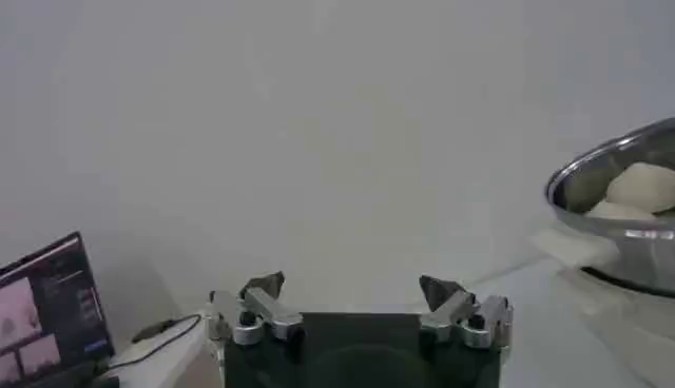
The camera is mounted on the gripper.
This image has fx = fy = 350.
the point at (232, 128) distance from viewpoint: 697 mm
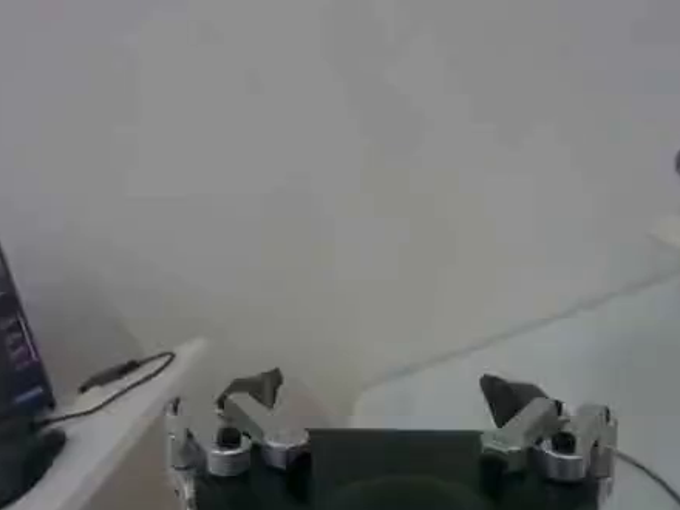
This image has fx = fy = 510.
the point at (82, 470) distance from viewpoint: 475 mm
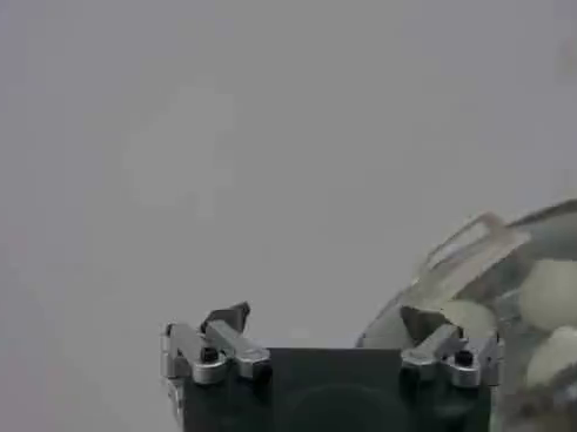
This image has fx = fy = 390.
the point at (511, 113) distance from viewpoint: 620 mm
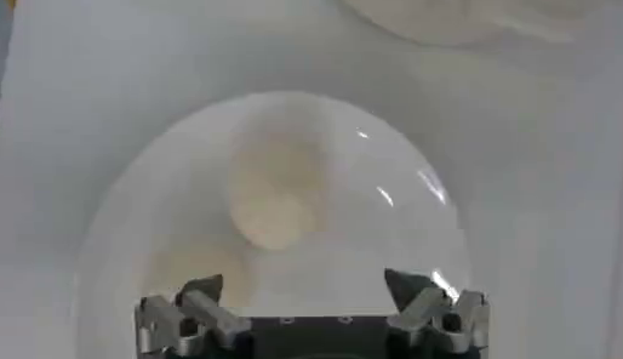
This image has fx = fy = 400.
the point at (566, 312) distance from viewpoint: 412 mm
